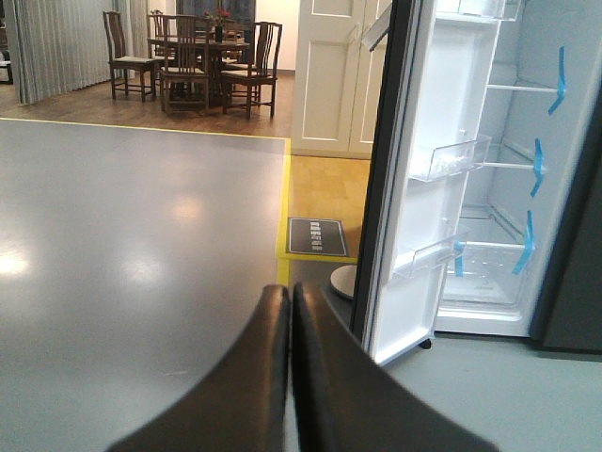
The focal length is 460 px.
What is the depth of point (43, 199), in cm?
261.9
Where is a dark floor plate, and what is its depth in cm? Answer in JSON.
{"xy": [318, 236], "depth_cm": 236.0}
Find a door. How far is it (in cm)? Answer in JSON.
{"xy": [414, 235], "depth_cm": 128.0}
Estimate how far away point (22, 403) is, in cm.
126.4
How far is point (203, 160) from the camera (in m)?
3.514
